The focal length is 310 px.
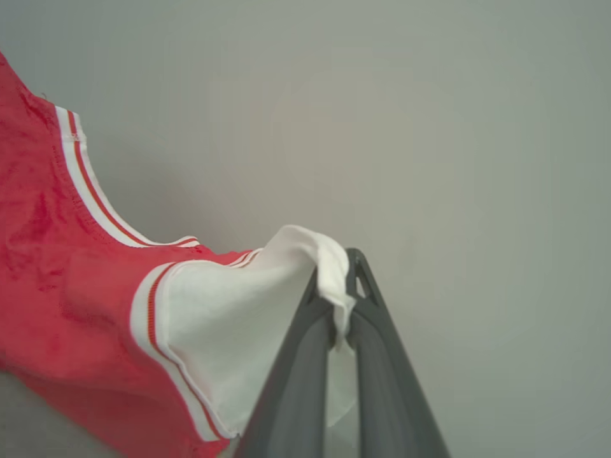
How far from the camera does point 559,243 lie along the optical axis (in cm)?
23.8

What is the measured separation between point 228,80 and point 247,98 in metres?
0.025

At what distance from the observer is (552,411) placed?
1.011 ft

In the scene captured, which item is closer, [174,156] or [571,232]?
[571,232]

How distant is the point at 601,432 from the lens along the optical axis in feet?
0.969

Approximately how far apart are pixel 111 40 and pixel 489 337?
49.4 centimetres

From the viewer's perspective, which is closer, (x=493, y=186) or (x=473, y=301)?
(x=493, y=186)

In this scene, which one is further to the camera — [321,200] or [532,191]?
[321,200]

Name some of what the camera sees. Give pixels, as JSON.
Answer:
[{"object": "garment", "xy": [7, 254]}]

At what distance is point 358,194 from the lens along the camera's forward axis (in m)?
0.291

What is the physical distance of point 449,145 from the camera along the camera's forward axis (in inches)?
9.72

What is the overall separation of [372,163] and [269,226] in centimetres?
14.0

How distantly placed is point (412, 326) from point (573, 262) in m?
0.162

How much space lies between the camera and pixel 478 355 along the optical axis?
0.315 meters

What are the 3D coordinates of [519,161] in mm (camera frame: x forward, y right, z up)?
(232, 169, 54)

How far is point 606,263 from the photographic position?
23.0 cm

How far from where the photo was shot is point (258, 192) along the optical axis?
1.124ft

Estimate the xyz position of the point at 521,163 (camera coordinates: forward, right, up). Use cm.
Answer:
(23.2, 17.1, 5.2)
